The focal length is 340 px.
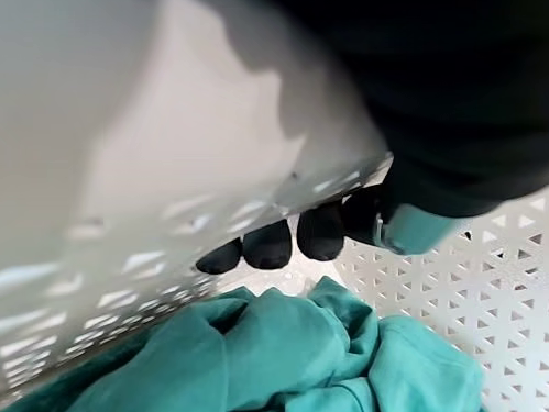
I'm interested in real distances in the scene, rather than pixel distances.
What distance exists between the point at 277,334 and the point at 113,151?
94 mm

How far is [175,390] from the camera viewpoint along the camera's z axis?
98 millimetres

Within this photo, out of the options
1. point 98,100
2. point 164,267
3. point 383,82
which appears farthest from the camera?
point 164,267

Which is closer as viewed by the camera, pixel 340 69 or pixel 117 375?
pixel 340 69

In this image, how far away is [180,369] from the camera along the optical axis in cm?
10.2

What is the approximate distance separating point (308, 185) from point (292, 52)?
0.030 metres

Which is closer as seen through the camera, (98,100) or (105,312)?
(98,100)

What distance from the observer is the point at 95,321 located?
0.090 meters

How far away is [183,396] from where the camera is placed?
97 mm

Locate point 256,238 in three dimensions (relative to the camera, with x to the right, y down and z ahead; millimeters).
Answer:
(-6, 11, 115)

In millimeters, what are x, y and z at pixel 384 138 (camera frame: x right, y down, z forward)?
(25, -15, 81)

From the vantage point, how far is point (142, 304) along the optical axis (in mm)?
106

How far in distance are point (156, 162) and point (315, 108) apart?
0.103 ft

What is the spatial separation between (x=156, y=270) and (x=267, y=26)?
0.190ft

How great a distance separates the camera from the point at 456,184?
0.080 meters

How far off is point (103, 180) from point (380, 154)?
0.210 ft

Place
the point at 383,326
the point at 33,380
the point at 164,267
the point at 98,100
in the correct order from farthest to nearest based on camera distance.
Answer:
the point at 383,326
the point at 33,380
the point at 164,267
the point at 98,100

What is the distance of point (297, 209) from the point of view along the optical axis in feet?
0.332

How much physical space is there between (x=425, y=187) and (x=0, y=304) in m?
0.088

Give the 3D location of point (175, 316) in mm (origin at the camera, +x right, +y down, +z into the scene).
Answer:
(-36, 41, 121)

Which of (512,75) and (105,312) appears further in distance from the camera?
(105,312)

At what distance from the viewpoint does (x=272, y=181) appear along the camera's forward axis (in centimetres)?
6.6

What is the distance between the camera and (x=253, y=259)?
0.118 metres
